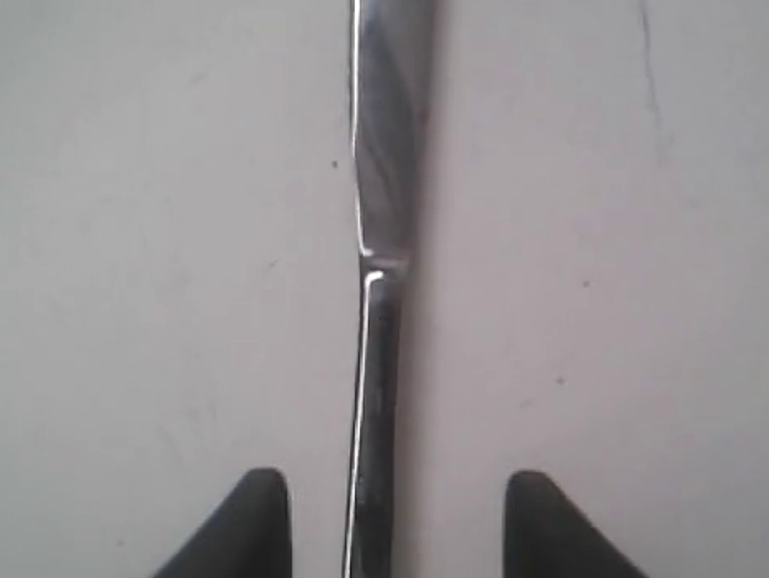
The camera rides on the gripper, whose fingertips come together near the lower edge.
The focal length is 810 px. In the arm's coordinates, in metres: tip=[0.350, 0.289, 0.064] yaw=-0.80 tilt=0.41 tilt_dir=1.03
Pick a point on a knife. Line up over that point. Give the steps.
Knife: at (393, 30)
Spot straight below the gripper: (412, 513)
Gap right in the image ≈ -0.007 m
Gap up in the image ≈ 0.110 m
Image right, in the arm's axes = (cos(yaw), sin(yaw)) = (cos(-0.80), sin(-0.80)) = (0.697, -0.717)
Image up, in the arm's axes = (-sin(yaw), cos(yaw)) = (0.717, 0.697)
Move = gap right × image right + gap up × image up = -0.007 × (0.697, -0.717) + 0.110 × (0.717, 0.697) = (0.074, 0.082) m
Target = tip + move = (0.350, 0.289) + (0.074, 0.082) = (0.424, 0.371) m
Length of the move = √(0.074² + 0.082²) = 0.110 m
Lined up before moving (within 0.02 m)? 0.110 ≥ 0.02, so no
